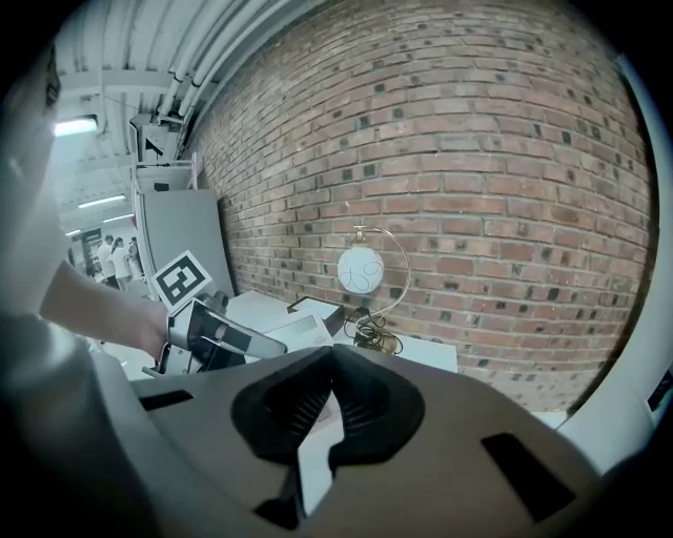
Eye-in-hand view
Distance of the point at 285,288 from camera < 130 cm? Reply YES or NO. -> YES.
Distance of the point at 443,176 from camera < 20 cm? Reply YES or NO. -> NO.
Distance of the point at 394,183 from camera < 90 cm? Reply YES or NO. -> YES.
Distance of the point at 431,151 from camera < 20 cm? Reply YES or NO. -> NO.
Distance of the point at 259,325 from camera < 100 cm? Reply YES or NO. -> YES.
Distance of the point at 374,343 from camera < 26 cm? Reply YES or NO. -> NO.
